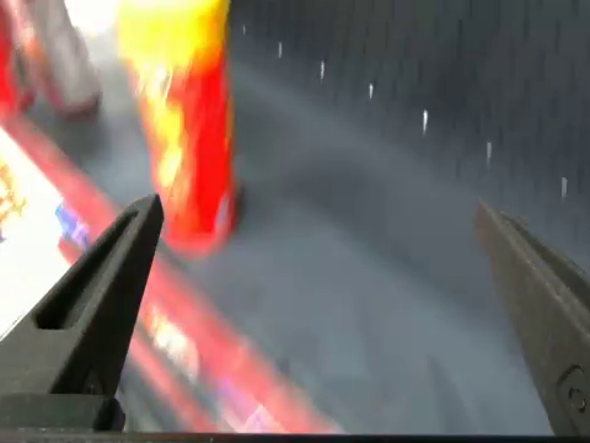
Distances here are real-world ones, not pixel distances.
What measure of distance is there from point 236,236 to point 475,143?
0.902ft

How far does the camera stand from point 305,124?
20.04 inches

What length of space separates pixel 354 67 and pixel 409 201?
0.179 metres

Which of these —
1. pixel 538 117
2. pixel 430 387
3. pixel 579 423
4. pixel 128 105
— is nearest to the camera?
pixel 579 423

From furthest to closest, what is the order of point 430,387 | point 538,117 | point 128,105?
point 128,105
point 538,117
point 430,387

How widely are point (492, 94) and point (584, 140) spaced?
9.3cm

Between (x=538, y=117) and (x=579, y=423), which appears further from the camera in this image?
(x=538, y=117)

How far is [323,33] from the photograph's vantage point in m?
0.489

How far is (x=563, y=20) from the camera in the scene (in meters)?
0.342

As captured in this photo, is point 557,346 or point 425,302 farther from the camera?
point 425,302

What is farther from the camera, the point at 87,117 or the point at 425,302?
the point at 87,117

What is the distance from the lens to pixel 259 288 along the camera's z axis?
335mm

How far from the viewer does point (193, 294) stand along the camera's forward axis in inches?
12.88

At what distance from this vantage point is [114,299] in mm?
88

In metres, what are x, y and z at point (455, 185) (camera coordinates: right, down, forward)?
(0.178, -0.040, 0.452)

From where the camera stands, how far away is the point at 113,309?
88 millimetres

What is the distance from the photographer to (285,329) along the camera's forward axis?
31.1 cm

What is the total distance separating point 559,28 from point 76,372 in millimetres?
428

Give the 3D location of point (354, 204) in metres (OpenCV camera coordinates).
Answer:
(0.061, -0.017, 0.418)

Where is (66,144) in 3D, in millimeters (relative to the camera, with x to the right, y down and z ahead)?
(-256, -86, 449)

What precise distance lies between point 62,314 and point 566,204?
0.452m

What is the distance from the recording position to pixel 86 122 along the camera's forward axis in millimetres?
482

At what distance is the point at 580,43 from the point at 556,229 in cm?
17.8
